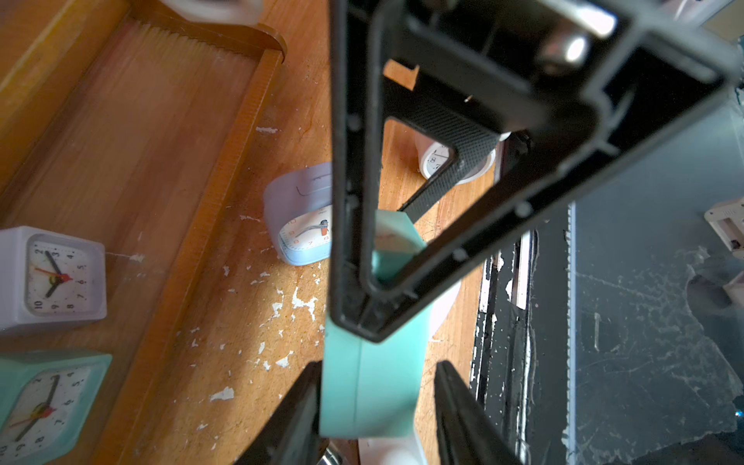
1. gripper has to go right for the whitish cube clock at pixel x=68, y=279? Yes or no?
no
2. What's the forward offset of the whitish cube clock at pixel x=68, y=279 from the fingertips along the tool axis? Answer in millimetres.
Approximately 87 millimetres.
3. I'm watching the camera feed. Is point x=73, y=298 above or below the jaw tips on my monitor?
Above.
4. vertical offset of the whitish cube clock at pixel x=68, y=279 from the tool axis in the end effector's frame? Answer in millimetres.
29 millimetres down.
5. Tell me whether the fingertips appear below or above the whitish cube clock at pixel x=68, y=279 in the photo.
Below.
